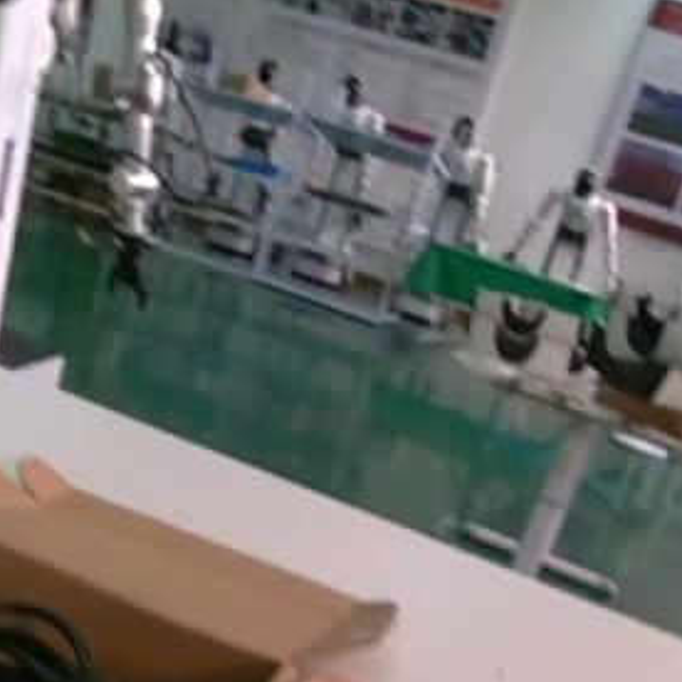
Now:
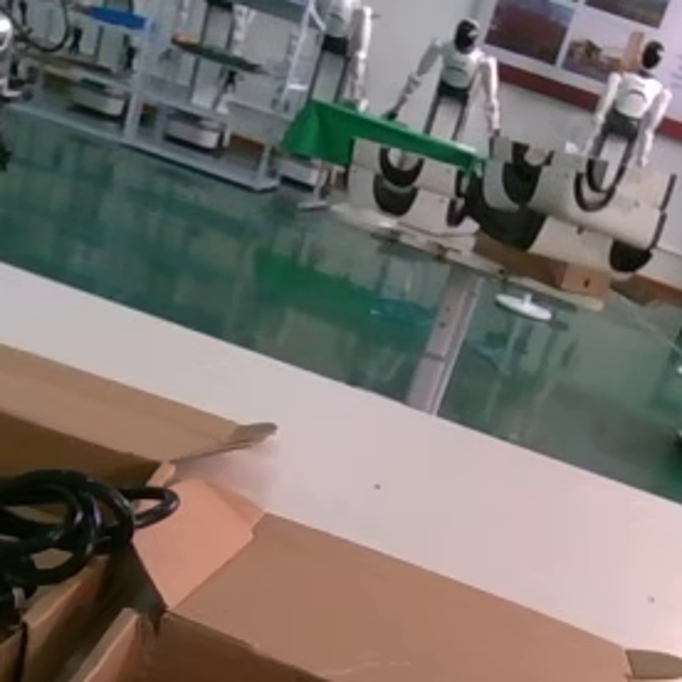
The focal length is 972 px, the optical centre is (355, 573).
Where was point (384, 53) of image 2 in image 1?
[504, 198]
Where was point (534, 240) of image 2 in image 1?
[657, 390]
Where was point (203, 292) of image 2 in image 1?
[321, 422]
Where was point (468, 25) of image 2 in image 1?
[587, 173]
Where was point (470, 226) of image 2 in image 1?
[591, 374]
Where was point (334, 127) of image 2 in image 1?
[456, 271]
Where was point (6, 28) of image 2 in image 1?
[152, 183]
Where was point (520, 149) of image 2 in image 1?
[644, 303]
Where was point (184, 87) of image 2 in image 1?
[312, 228]
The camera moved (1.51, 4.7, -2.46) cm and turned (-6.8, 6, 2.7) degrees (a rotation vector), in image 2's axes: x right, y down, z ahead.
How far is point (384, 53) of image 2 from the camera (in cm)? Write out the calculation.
Match in image 1: (504, 198)
Lens distortion: small
Without the rotation = (504, 198) rotated by (6.8, -6, -2.7) degrees = (385, 58)
Parallax in y = 58 - 53 = 5 px, too small to triangulate
Estimated depth ~ 439.5 cm
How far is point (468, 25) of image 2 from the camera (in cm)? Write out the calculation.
Match in image 1: (587, 173)
Lens distortion: small
Without the rotation = (587, 173) rotated by (6.8, -6, -2.7) degrees = (469, 31)
Parallax in y = 31 - 25 = 6 px, too small to triangulate
Estimated depth ~ 404.5 cm
